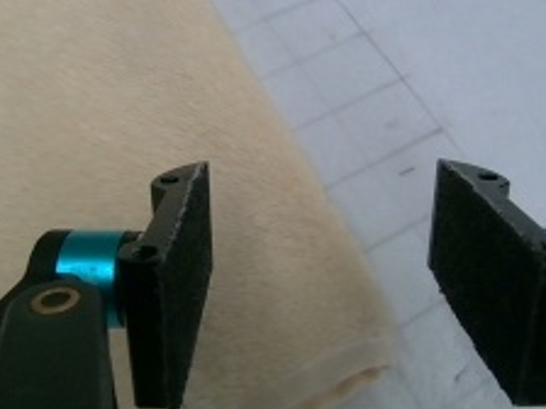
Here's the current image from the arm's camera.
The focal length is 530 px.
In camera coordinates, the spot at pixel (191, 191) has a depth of 9.2 cm.
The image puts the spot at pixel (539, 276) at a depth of 7.0 cm.
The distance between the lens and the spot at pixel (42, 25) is 15.9 cm.
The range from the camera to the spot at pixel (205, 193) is 10.8 cm.
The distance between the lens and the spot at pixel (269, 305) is 12.6 cm.
